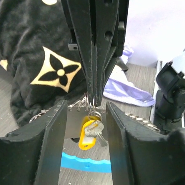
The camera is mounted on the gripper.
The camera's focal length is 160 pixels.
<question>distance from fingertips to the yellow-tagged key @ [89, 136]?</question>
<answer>About 6.1 centimetres.</answer>
